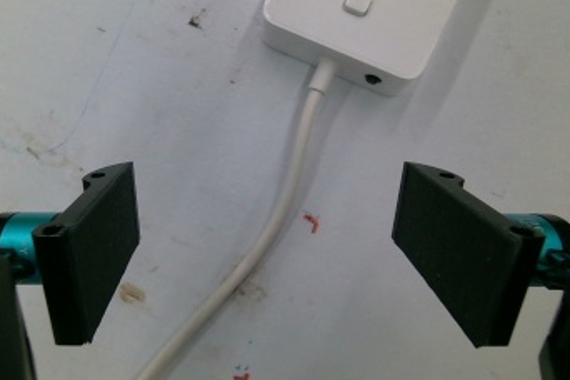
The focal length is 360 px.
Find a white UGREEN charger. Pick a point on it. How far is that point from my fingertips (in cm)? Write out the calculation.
Where the fingertips would meet: at (266, 204), depth ≈ 11.4 cm
White UGREEN charger: at (369, 24), depth ≈ 17.8 cm
Ahead = object depth - fingertip depth = 17.8 - 11.4 = 6.4 cm
Right of the fingertips ≈ 5.7 cm
Down from the fingertips ≈ -8.5 cm
Total distance = √(ahead² + right² + down²) = √(6.4² + 5.7² + (-8.5)²) = 12.1 cm
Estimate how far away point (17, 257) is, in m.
0.08
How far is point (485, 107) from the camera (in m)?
0.20
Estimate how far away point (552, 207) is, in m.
0.19
